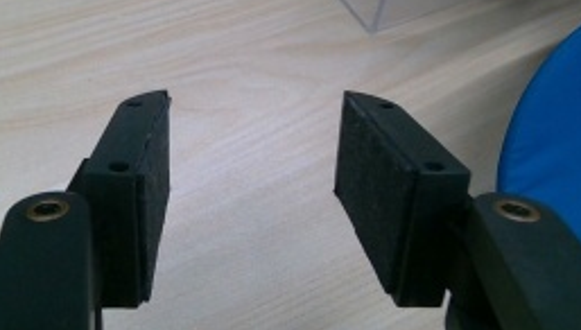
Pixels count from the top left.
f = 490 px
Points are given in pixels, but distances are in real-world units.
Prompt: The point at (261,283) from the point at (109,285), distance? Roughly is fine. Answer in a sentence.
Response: The distance of the point at (261,283) from the point at (109,285) is about 9 cm.

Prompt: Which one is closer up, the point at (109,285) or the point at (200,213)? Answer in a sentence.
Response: Looking at the point at (109,285) and the point at (200,213), the camera sits closer to the point at (109,285).

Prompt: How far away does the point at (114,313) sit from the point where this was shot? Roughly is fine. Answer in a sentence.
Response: Measured from the camera, the point at (114,313) is 15 cm away.

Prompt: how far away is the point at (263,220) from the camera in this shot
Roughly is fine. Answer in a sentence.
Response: The distance from the camera to the point at (263,220) is 18 cm.

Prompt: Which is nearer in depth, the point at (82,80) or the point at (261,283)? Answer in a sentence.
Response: The nearer to the camera, of the point at (82,80) and the point at (261,283), is the point at (261,283).

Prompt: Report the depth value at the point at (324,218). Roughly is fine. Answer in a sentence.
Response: The point at (324,218) lies at roughly 18 cm from the camera.

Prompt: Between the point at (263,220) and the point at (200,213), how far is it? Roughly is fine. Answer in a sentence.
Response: The Euclidean distance from the point at (200,213) to the point at (263,220) measures 2 cm.

